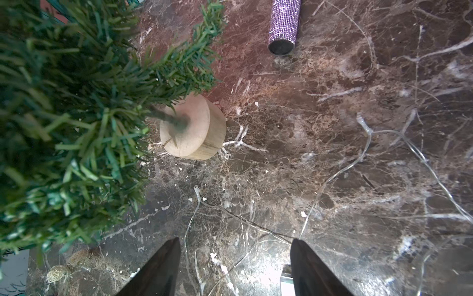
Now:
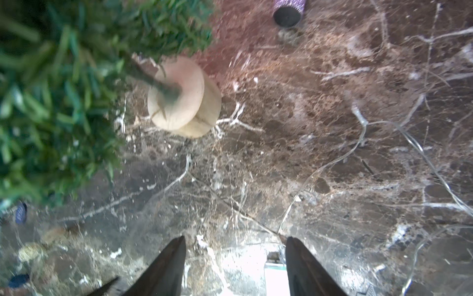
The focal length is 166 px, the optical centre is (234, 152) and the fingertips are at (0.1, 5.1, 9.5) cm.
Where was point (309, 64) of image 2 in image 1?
[304, 87]
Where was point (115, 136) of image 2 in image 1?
[138, 175]
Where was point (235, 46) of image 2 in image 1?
[236, 74]
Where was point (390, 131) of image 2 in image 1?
[386, 145]
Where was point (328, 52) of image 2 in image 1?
[322, 75]
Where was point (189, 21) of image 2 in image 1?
[194, 70]
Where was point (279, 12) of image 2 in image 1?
[273, 44]
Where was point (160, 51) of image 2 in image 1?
[171, 97]
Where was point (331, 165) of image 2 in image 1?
[333, 181]
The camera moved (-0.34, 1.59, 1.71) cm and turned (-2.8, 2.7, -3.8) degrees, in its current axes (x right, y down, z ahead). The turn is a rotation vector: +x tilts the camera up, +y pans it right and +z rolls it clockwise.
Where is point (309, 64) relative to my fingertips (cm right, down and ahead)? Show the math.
Same point in image 1: (304, 87)
Lens distortion: small
Corrected for the turn = (304, 87) rotated by (2.8, -2.7, 3.8) degrees = (301, 83)
Disparity in y = 83 − 64 = 19 px
Pixels from centre = 83 − 152 = -69 px
Depth = (focal length × move down − pixels from centre × move ahead) ÷ disparity = (166 × 1.59 − (-69) × 1.71) ÷ 19 = (263.94 − (-117.99)) ÷ 19 = 381.93 ÷ 19 = 20.1 cm
Right of the camera ≈ 9.1 cm
Down from the camera ≈ -9.9 cm
From the fingertips = (right, down, depth) − fingertips = (9.1, -9.9, 20.1) − (0.1, 5.1, 9.5) = (9.0, -15.0, 10.6) cm
Would closing now pinch that exact spot? no
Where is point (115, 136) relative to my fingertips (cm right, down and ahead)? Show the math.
Same point in image 1: (138, 175)
Lens distortion: small, but non-square pixels can throw off triangulation
Depth by eye ≈ 9.8 cm
Right of the camera = (x − centre x) × depth ÷ focal length = (115 − 234) × 9.8 ÷ 166 = -7.0 cm
Down from the camera = (y − centre y) × depth ÷ focal length = (136 − 152) × 9.8 ÷ 166 = -0.9 cm
From the fingertips = (right, down, depth) − fingertips = (-7.0, -0.9, 9.8) − (0.1, 5.1, 9.5) = (-7.1, -6.0, 0.3) cm
Would closing now pinch that exact spot? no
